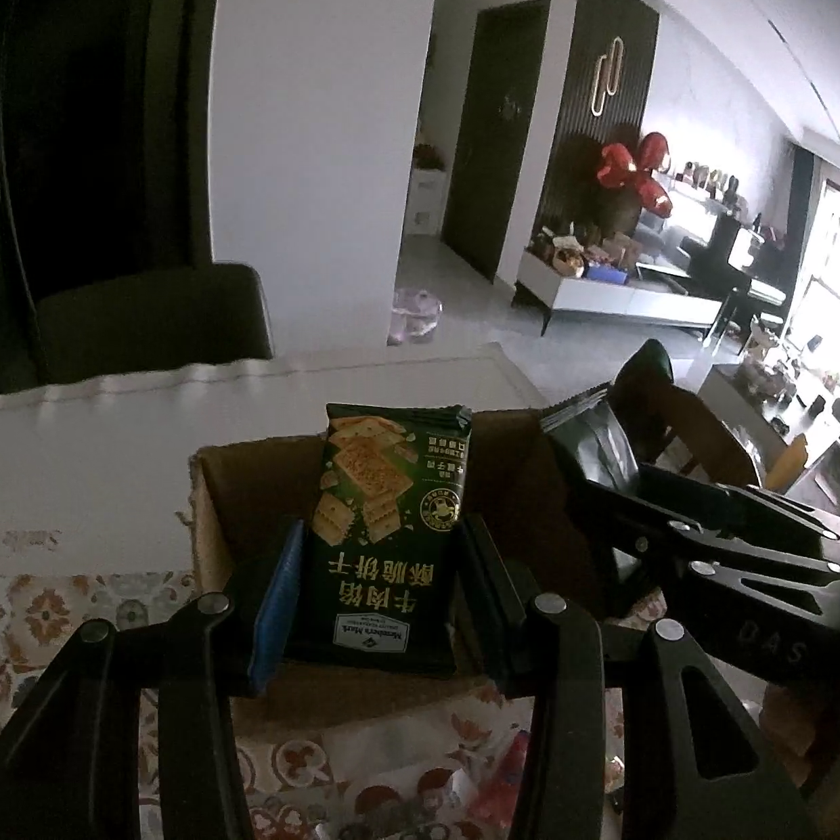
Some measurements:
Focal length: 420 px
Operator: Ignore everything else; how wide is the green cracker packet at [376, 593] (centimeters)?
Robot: Roughly 4.0 centimeters.
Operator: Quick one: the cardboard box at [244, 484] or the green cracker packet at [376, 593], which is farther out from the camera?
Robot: The cardboard box.
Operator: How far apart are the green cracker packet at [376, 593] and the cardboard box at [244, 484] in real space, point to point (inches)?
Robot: Roughly 5.7 inches.
